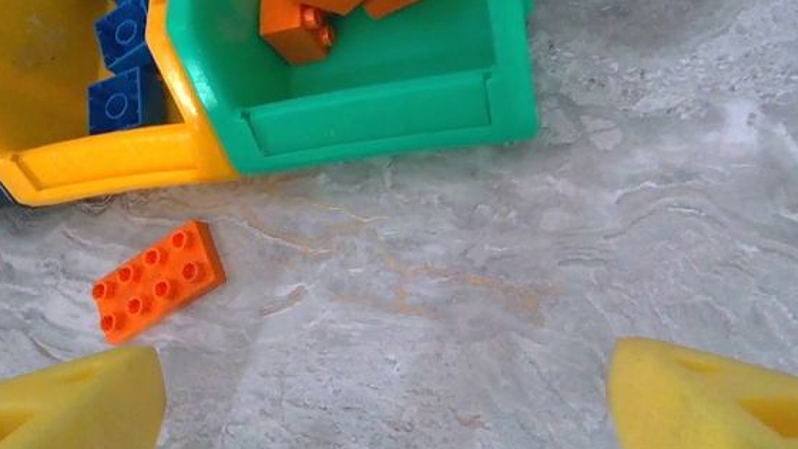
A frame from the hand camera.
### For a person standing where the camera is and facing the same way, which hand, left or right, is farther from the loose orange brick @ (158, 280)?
right

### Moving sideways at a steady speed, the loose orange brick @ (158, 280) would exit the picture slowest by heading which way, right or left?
right

